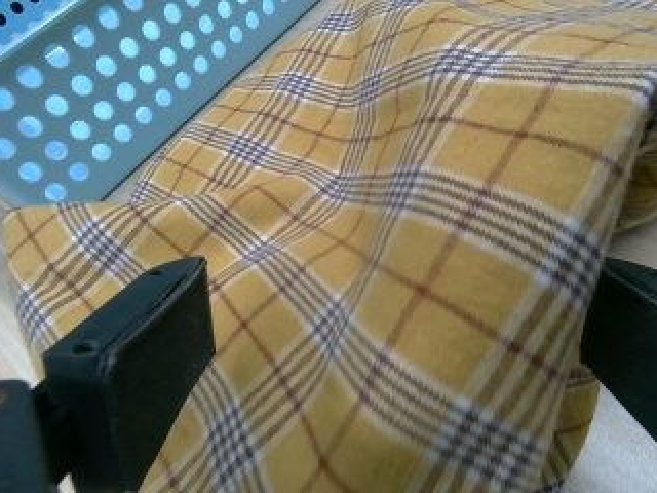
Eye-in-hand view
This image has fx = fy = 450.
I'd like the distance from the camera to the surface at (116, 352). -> 2.5 in
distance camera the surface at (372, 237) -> 3.8 in
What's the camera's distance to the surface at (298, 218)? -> 5.5 in
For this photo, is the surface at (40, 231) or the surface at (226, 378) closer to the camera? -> the surface at (226, 378)
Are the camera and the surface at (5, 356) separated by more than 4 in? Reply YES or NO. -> YES
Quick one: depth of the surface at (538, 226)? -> 2.6 in
